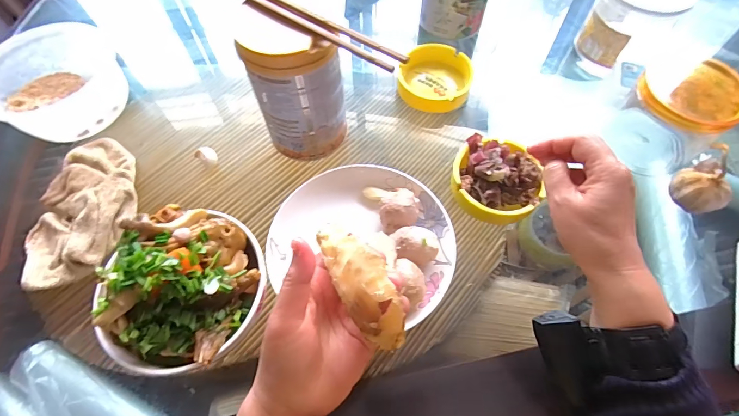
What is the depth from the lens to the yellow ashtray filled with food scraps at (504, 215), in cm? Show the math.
Edges: (450, 183), (544, 184)
Physical span parallel to the image plane: about 10.2 cm
Apparent span = sqrt((544 - 450)^2 + (184 - 183)^2) = 94 px
Focal length: about 380 px
Depth = focal length * physical span / apparent span = 380 * 10.2 / 94 = 41.2 cm
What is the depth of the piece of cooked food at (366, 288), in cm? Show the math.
Edges: (338, 226), (393, 350)
Physical span parallel to the image plane: about 9.2 cm
Apparent span = sqrt((393 - 338)^2 + (350 - 226)^2) = 136 px
Depth = focal length * physical span / apparent span = 380 * 9.2 / 136 = 25.7 cm
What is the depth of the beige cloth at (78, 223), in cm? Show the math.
Edges: (115, 140), (28, 291)
Physical span parallel to the image plane: about 19.7 cm
Apparent span = sqrt((115 - 28)^2 + (291 - 140)^2) = 174 px
Depth = focal length * physical span / apparent span = 380 * 19.7 / 174 = 43.0 cm
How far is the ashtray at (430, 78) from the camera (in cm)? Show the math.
Edges: (396, 75), (473, 75)
Physical span parallel to the image plane: about 10.5 cm
Apparent span = 473 - 396 = 77 px
Depth = focal length * physical span / apparent span = 380 * 10.5 / 77 = 51.8 cm
